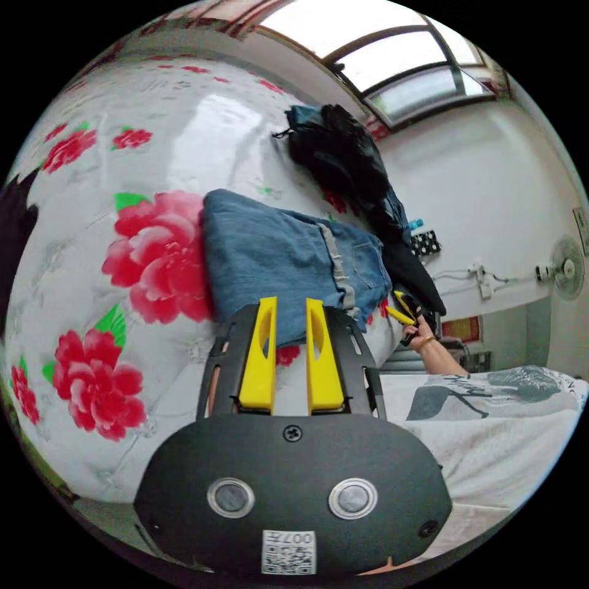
Let me know the depth of the spot at pixel [316, 441].
Answer: 0.043 m.
Quick sanity check: the spot at pixel [328, 234] more than 0.29 m out from the camera? Reply YES or NO.
Answer: YES.
I need to know which of the spot at pixel [350, 298] and the spot at pixel [303, 275] is farther from the camera.
Answer: The spot at pixel [350, 298].
Estimate how far from the lens the spot at pixel [281, 373] is.
Answer: 0.271 m.
what depth is the spot at pixel [388, 268] at
Answer: 0.746 m.
What depth does the camera see the spot at pixel [340, 270] at?
Answer: 0.404 m.
The spot at pixel [328, 234] to the spot at pixel [316, 441], how far?
Answer: 0.423 m.
